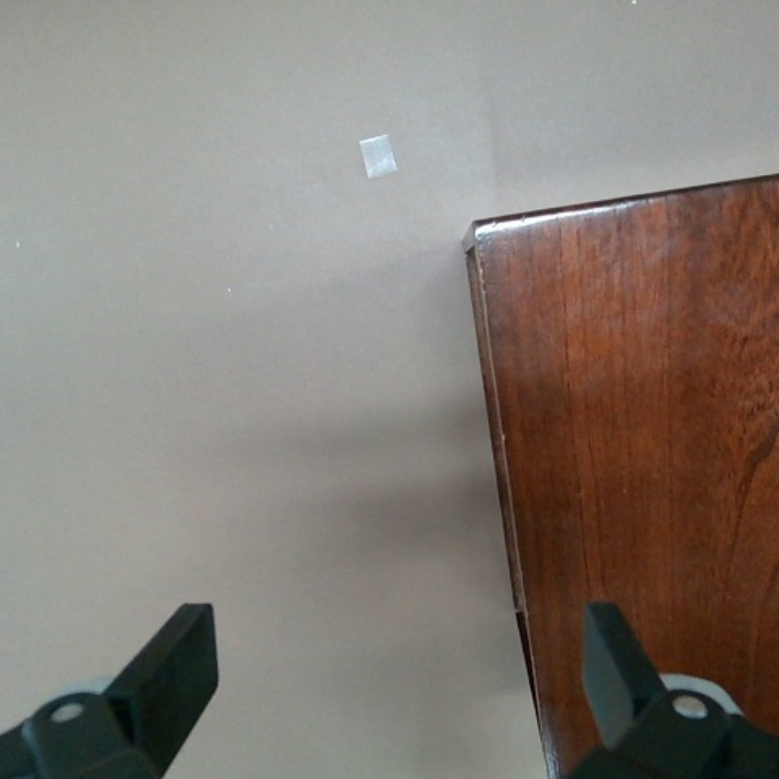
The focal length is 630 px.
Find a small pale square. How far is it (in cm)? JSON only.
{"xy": [377, 156], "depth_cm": 50.0}
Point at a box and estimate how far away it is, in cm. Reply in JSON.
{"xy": [710, 456], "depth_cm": 33.1}
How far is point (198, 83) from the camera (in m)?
0.492
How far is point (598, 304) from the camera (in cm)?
31.7
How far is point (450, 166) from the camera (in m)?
0.501
